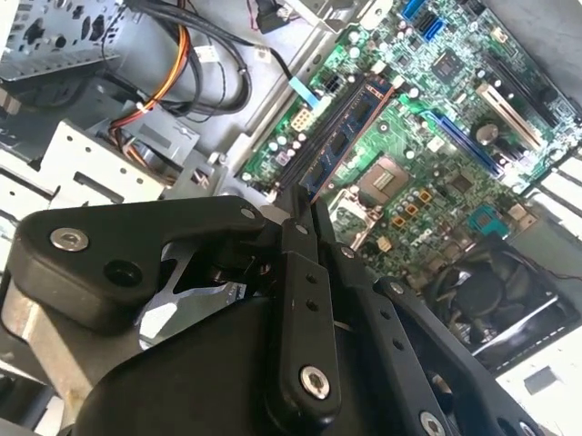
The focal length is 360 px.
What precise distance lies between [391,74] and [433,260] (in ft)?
0.710

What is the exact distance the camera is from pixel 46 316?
0.209ft

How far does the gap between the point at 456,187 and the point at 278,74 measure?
20.9 cm

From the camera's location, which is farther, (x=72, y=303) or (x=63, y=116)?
(x=63, y=116)

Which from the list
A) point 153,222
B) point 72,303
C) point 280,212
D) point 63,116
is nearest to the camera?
point 72,303

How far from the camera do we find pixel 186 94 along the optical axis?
32.2 cm

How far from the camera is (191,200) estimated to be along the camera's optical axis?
0.102 metres

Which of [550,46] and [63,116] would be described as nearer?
[63,116]

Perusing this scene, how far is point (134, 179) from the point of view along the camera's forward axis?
199 mm

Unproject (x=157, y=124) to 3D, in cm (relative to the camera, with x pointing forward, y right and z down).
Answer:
(28.6, -10.6, -7.4)

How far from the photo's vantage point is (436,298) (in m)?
0.346

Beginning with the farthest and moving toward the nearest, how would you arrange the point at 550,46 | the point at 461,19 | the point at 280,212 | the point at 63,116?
the point at 461,19 → the point at 550,46 → the point at 63,116 → the point at 280,212

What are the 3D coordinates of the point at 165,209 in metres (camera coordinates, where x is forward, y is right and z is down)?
(0.092, -0.032, -0.002)

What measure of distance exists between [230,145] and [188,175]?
0.069 metres

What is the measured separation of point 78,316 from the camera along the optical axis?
0.064 meters

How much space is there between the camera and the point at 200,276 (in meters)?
0.104

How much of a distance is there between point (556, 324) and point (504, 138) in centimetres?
17.2

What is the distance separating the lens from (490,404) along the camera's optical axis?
0.078m

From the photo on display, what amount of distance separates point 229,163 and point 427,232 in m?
0.224

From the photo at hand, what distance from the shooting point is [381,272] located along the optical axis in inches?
16.37

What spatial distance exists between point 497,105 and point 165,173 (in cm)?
30.9

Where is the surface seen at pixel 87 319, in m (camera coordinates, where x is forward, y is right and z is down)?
(0.064, -0.037, 0.018)

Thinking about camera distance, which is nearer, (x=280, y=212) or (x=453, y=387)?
(x=453, y=387)
